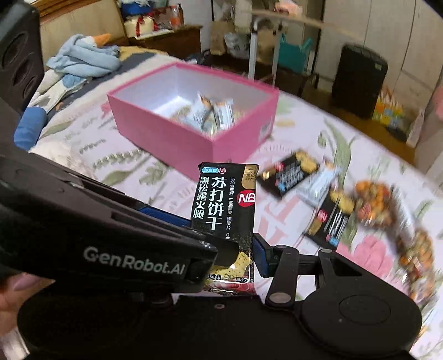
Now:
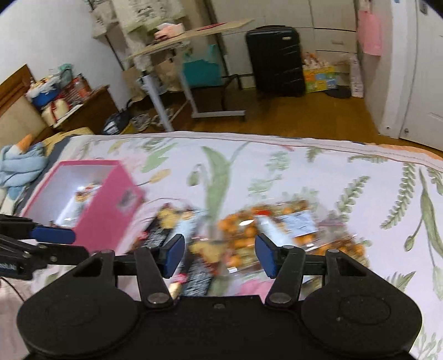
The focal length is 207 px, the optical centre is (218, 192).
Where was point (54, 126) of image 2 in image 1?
[136, 38]
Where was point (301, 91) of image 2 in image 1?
[368, 116]
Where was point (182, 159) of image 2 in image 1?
[307, 120]
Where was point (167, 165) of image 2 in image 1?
[292, 118]
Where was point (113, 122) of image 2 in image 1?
[196, 61]
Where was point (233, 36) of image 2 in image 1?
[330, 40]
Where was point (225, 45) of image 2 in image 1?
[319, 43]
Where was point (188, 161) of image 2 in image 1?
[313, 124]
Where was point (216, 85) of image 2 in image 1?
[299, 73]
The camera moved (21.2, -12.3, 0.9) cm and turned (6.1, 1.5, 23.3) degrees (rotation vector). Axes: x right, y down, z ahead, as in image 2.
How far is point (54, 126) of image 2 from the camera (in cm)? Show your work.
In image 1: (136, 38)
Lens distortion: too large to triangulate
Depth by eye ≈ 91.0 cm
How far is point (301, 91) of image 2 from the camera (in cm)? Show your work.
In image 1: (368, 116)
Lens distortion: too large to triangulate
Depth by eye ≈ 128.9 cm
